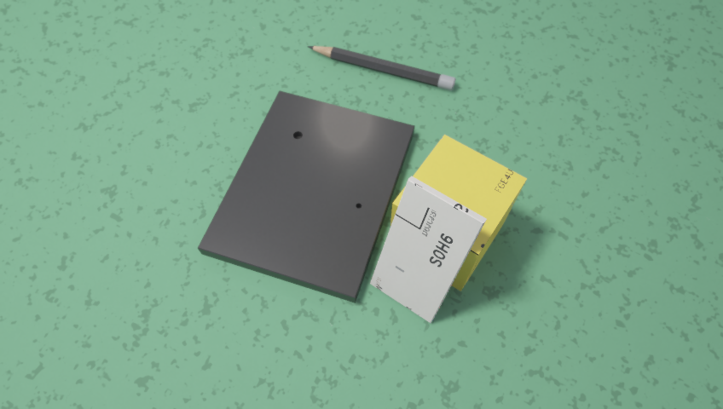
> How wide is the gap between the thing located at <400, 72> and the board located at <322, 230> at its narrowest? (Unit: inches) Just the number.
2
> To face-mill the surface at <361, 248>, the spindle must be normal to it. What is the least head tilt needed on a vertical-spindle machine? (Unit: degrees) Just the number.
0
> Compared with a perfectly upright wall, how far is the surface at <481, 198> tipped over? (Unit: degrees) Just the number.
90
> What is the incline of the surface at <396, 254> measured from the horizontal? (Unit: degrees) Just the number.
67
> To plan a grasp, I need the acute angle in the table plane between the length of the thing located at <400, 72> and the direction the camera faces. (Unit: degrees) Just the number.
70
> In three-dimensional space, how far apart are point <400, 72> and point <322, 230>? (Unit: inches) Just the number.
6
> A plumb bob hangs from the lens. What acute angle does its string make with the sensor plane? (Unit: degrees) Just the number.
62
